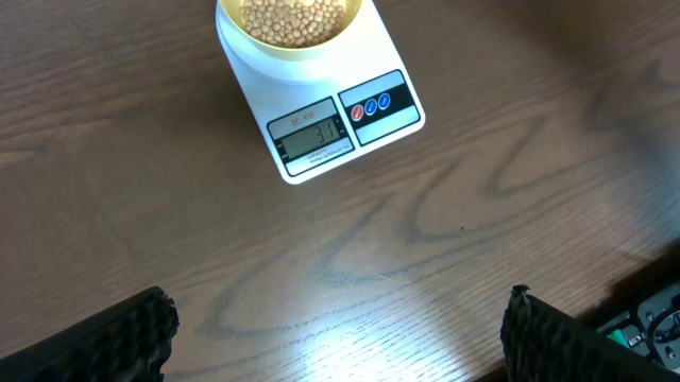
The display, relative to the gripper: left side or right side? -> Should be left.
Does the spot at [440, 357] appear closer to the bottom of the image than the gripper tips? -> Yes.
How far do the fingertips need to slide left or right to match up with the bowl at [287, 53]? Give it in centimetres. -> Estimate: 4.3 centimeters to the left.
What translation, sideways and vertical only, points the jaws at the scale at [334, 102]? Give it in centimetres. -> 0.8 centimeters to the left and 0.4 centimeters up in the end effector's frame.
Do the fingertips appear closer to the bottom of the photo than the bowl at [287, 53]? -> Yes.
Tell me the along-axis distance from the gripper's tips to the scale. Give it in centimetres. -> Roughly 25.9 centimeters.
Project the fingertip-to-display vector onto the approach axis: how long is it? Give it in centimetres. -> Roughly 24.3 centimeters.
